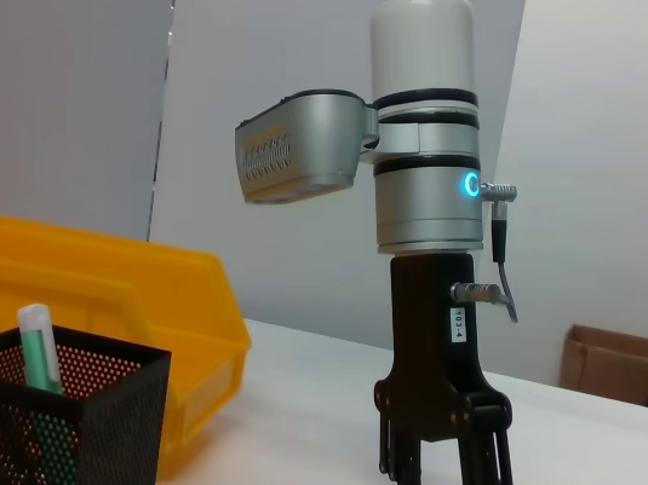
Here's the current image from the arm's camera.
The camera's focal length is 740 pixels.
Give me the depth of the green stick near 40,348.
33.2 centimeters

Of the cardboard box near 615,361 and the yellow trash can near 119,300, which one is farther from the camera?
the cardboard box

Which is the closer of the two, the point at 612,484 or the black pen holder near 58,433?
the black pen holder near 58,433

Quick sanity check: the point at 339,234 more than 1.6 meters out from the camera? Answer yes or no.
no

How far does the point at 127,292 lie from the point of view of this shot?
40.7 centimeters

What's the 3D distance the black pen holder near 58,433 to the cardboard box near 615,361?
249.1 centimeters

